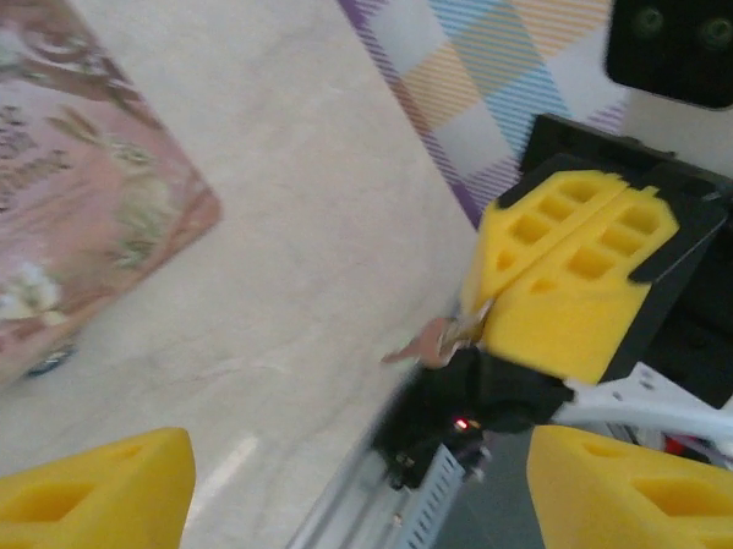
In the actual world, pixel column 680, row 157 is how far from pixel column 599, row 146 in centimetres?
2.6

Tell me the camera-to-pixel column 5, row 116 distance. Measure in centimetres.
23.1

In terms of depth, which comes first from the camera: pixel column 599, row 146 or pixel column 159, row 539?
pixel column 159, row 539

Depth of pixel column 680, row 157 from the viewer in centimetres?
16.1

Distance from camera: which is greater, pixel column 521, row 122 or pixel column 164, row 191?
pixel column 521, row 122

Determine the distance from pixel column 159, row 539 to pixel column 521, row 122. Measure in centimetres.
66.1

